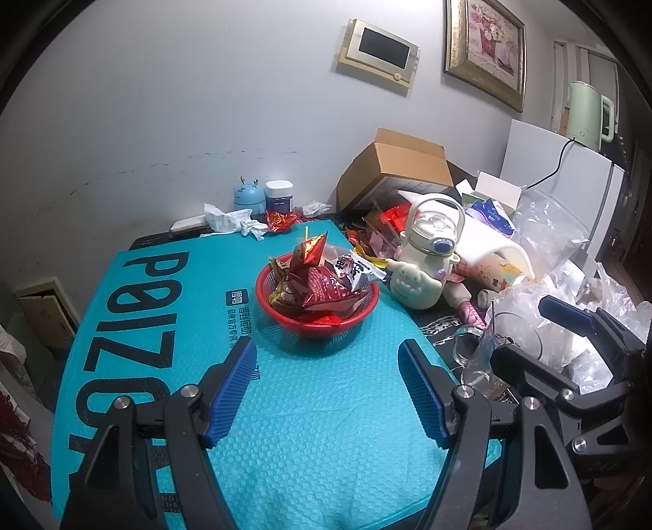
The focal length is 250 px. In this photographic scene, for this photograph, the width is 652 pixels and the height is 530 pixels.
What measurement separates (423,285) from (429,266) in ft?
0.10

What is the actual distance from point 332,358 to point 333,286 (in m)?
0.10

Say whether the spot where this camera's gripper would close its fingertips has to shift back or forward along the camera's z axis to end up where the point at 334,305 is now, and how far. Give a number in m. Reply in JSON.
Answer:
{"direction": "forward", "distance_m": 0.177}

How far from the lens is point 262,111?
51.8 centimetres

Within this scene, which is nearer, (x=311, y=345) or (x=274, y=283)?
(x=311, y=345)

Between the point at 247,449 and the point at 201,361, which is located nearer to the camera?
the point at 247,449

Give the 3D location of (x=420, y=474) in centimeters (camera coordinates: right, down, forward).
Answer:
(10.5, 21.9, 19.5)

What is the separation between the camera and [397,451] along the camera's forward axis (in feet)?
0.73

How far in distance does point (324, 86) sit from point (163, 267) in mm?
595

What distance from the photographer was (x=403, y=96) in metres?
0.58

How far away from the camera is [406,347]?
0.354 ft

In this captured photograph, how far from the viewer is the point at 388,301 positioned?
16.28 inches

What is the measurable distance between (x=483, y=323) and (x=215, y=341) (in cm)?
43.5

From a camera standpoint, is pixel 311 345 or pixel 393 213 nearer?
pixel 311 345

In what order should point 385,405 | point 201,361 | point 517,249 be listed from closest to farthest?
point 385,405
point 201,361
point 517,249

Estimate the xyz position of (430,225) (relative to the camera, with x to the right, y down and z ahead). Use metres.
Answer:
(0.160, -0.076, 0.352)

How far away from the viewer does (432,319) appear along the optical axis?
405 millimetres

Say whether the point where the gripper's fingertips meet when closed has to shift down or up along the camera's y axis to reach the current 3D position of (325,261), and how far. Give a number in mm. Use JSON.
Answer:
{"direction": "up", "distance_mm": 55}

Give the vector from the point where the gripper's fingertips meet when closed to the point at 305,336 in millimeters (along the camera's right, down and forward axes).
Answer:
(-27, 48, 206)

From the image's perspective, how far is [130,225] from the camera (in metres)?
0.55

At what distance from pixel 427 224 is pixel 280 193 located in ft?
1.28

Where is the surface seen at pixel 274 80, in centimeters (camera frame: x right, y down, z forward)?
(-12.6, -48.7, 47.7)

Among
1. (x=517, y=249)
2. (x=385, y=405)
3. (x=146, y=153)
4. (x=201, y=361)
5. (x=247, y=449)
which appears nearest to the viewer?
(x=247, y=449)

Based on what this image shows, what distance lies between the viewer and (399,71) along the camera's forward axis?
1.669ft

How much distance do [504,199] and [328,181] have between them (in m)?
0.49

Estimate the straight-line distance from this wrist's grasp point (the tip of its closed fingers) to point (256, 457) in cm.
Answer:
19.0

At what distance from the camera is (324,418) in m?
0.26
